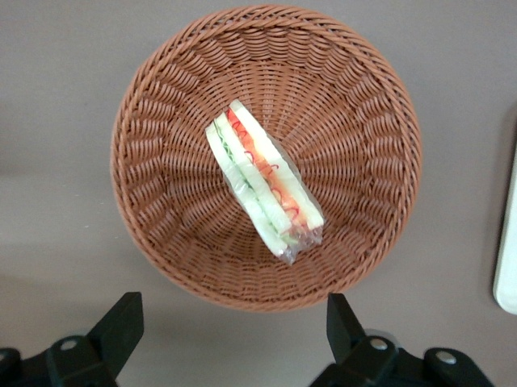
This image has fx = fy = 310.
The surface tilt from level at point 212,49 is 63°.
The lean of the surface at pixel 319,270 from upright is 32°.
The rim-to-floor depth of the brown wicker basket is 0.043 m.
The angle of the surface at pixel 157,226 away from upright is 31°.
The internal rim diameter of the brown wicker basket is 0.273 m.
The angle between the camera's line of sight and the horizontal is 75°.
